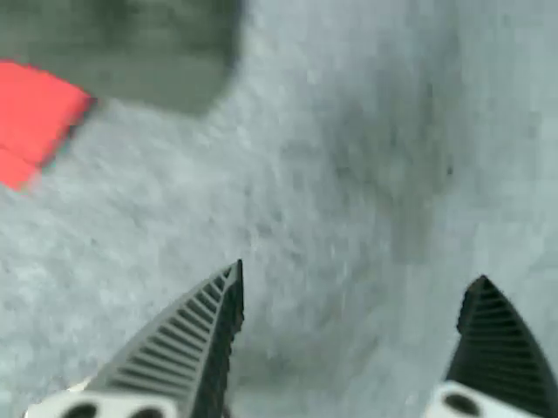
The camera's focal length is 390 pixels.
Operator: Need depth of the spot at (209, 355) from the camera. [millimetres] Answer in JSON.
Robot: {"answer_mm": 89}
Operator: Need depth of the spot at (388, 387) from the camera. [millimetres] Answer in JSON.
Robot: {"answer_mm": 259}
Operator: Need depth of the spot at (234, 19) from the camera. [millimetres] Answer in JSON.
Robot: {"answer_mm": 182}
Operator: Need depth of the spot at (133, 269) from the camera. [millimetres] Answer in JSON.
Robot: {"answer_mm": 212}
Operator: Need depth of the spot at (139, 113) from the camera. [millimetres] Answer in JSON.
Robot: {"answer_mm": 189}
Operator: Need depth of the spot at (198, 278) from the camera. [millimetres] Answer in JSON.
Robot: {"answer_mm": 217}
